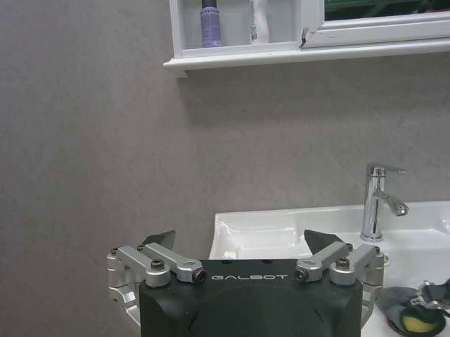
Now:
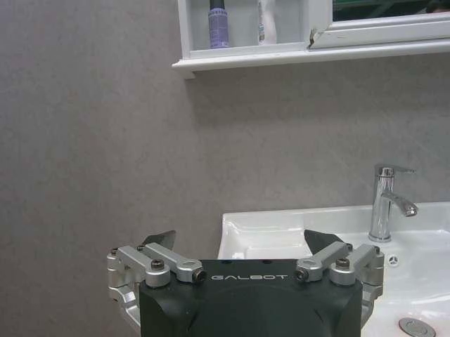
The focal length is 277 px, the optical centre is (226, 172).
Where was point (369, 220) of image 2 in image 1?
[361, 219]
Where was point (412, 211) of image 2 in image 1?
[403, 211]
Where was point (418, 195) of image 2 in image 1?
[409, 194]
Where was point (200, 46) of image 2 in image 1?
[192, 45]
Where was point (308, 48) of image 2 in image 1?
[300, 47]
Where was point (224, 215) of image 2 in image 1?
[217, 215]
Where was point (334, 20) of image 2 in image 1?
[326, 19]
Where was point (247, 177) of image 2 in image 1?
[240, 177]
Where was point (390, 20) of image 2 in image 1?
[382, 20]
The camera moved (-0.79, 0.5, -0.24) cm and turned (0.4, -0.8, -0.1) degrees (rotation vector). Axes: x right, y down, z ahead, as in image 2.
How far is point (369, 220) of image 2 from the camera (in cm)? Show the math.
Same point in image 1: (361, 219)
Lens distortion: small
Without the rotation = (361, 219) rotated by (-0.4, 0.8, 0.1) degrees = (366, 222)
Shift in x = 366 - 369 = -3 px, too small to triangulate
Estimated depth: about 71.0 cm
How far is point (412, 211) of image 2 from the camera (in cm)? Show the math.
Same point in image 1: (403, 211)
Lens distortion: small
Without the rotation = (403, 211) rotated by (-0.4, 0.8, 0.1) degrees = (409, 214)
Shift in x = 409 - 412 = -3 px, too small to triangulate
Estimated depth: about 54.4 cm
